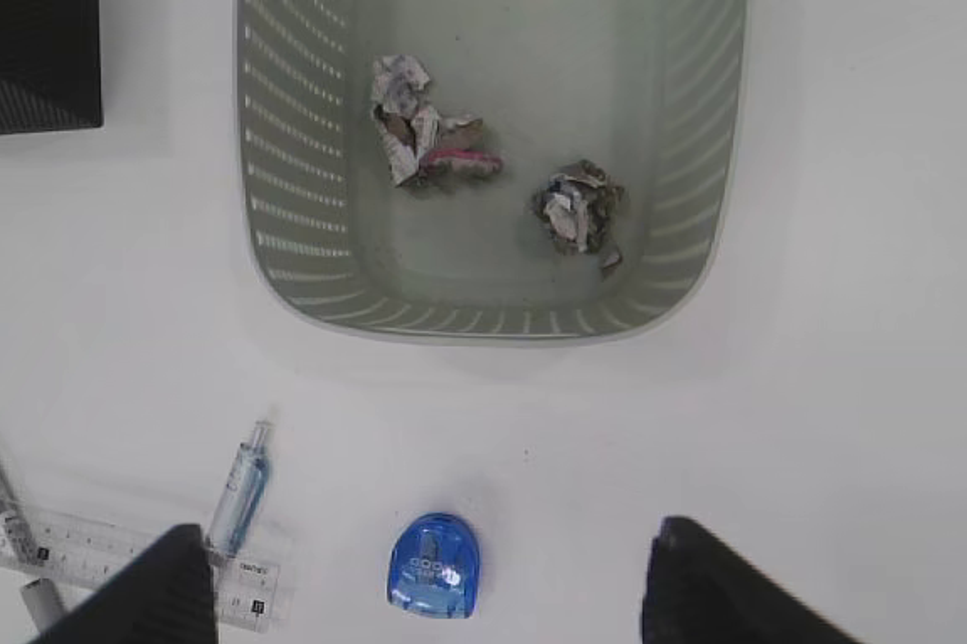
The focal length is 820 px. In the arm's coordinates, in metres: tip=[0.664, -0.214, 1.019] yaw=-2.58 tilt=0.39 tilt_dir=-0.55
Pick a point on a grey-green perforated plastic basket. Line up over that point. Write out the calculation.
Grey-green perforated plastic basket: pixel (624, 84)
Going straight down, the gripper lands at: (511, 389)
Gap right in the picture ≈ 0.044 m
Gap up in the picture ≈ 0.123 m
Picture right, in the arm's axes = (cos(yaw), sin(yaw)) = (cos(-2.58), sin(-2.58)) = (-0.846, -0.533)
Picture up, in the arm's axes = (-sin(yaw), cos(yaw)) = (0.533, -0.846)
Move = gap right · picture right + gap up · picture up = 0.044 · (-0.846, -0.533) + 0.123 · (0.533, -0.846) = (0.028, -0.128) m
Target = tip + move = (0.664, -0.214) + (0.028, -0.128) = (0.692, -0.342) m
Distance to move = √(0.028² + (-0.128)²) = 0.131 m
Lined up to begin with (within 0.02 m)? 0.131 ≥ 0.02, so no
